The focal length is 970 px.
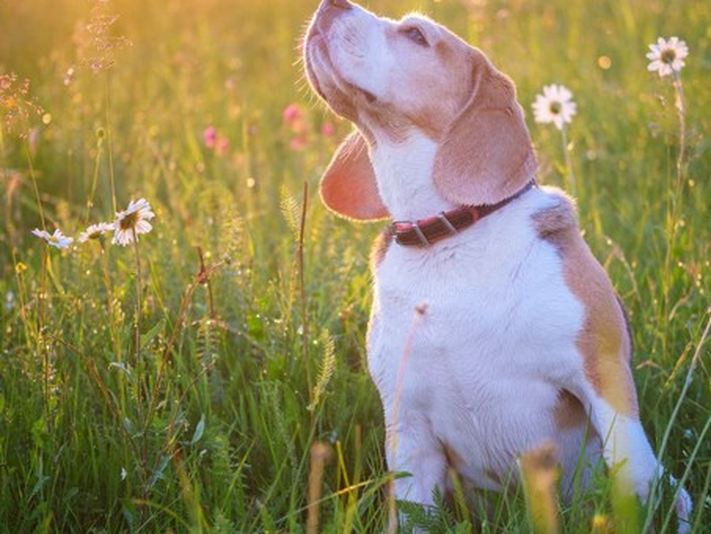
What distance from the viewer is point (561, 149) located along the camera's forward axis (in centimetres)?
517

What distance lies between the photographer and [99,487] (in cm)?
270

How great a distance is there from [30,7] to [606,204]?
16.0ft

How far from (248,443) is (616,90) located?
11.4ft

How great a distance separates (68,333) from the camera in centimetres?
330

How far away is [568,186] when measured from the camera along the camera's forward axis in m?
3.95

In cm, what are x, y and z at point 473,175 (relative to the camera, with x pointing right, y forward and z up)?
(33, 266, 25)

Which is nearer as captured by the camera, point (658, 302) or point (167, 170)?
point (658, 302)

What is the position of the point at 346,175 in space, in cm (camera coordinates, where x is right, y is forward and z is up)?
(-3, 320, 31)

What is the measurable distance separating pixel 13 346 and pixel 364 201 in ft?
4.43

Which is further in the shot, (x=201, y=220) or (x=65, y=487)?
(x=201, y=220)

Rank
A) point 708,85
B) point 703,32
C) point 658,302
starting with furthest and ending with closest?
1. point 703,32
2. point 708,85
3. point 658,302

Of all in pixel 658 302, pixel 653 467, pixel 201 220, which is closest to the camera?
pixel 653 467

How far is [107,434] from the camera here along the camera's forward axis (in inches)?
109

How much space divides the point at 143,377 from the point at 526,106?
3.28 m

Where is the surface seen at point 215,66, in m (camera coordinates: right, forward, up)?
(-0.98, 6.79, 1.41)

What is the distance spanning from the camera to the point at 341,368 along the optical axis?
3248 millimetres

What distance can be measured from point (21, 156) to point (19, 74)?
130 cm

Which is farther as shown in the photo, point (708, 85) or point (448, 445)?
point (708, 85)

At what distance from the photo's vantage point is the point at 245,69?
720 cm

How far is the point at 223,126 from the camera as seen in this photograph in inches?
222

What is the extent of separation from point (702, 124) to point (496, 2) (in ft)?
10.3

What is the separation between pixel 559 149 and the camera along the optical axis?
521 cm
